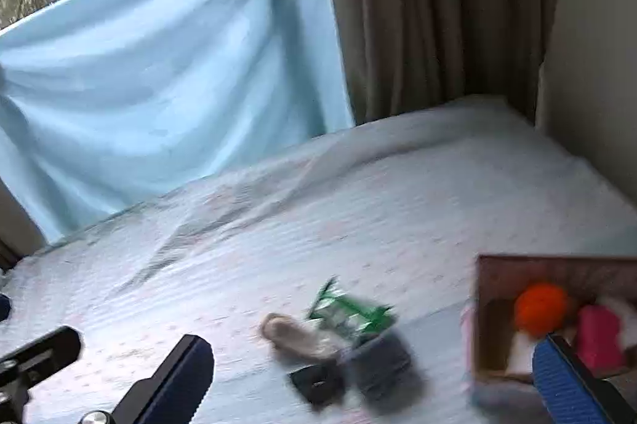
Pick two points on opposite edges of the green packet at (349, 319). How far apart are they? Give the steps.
Real size ≈ 6.1 cm
Endpoints: (341, 336), (360, 299)
Size in pixels = √((360 − 341)² + (336 − 299)²) = 42 px
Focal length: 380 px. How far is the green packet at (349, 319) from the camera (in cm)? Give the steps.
Depth = focal length × real size ÷ size in pixels = 380 × 6.1 ÷ 42 = 55.2 cm
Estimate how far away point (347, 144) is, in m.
0.810
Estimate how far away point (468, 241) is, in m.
0.626
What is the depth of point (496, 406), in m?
0.421
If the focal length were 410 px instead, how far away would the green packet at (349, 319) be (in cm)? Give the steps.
Depth = focal length × real size ÷ size in pixels = 410 × 6.1 ÷ 42 = 59.5 cm
